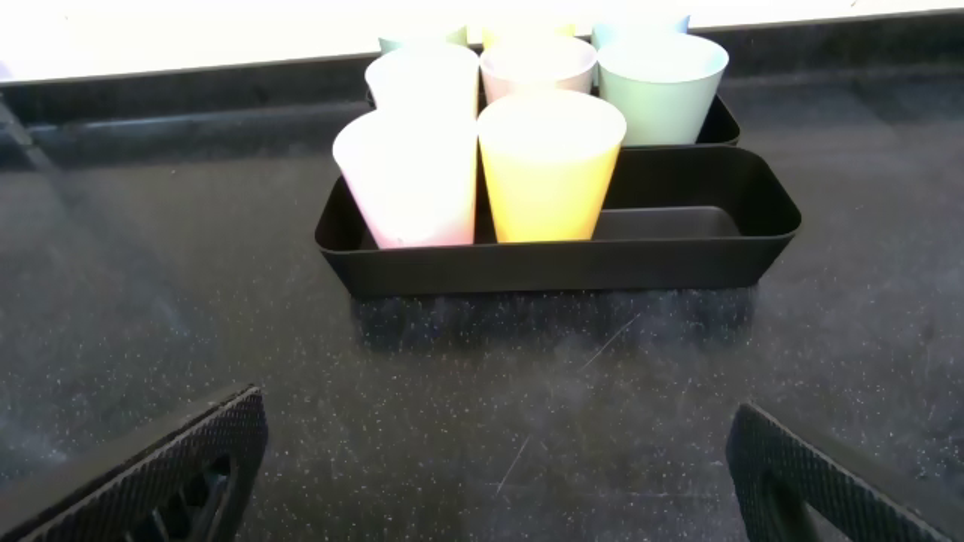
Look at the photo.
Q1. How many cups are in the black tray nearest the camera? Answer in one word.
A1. Two

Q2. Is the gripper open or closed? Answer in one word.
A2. Open

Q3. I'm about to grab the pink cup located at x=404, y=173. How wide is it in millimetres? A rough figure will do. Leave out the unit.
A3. 67

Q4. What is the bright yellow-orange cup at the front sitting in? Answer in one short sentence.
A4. It is sitting in a black tray.

